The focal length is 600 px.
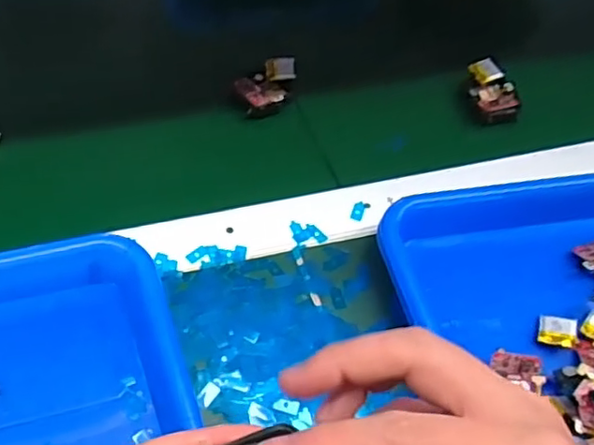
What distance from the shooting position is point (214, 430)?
21.9cm

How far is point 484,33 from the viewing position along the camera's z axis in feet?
4.225

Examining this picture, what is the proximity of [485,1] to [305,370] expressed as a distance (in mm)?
1174

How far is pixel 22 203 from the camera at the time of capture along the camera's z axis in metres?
0.418

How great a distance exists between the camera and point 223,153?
457 mm

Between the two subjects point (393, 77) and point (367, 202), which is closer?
point (367, 202)

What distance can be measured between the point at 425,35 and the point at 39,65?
747 millimetres

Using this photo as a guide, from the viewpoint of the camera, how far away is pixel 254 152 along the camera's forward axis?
465 millimetres

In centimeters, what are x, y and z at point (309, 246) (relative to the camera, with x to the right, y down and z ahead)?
(0.5, 1.8, 40.3)

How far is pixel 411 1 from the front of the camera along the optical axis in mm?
1272

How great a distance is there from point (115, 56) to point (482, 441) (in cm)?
108.4

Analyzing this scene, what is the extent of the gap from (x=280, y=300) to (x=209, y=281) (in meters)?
0.046

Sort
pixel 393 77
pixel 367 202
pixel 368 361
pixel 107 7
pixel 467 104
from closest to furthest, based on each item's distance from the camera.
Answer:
pixel 368 361 → pixel 367 202 → pixel 467 104 → pixel 107 7 → pixel 393 77

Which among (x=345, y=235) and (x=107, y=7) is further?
(x=107, y=7)

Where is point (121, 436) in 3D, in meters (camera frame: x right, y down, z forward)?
(-0.095, 0.115, 0.301)

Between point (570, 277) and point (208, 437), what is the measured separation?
286mm

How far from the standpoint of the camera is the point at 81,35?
3.678 ft

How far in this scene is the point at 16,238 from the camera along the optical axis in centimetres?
41.9

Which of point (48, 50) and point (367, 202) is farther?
point (48, 50)

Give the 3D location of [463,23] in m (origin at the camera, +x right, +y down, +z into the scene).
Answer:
(0.296, -0.359, 1.281)

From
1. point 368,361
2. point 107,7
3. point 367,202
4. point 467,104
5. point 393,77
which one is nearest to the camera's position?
point 368,361

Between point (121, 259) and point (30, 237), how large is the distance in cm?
12.7

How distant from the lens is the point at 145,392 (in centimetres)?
31.4
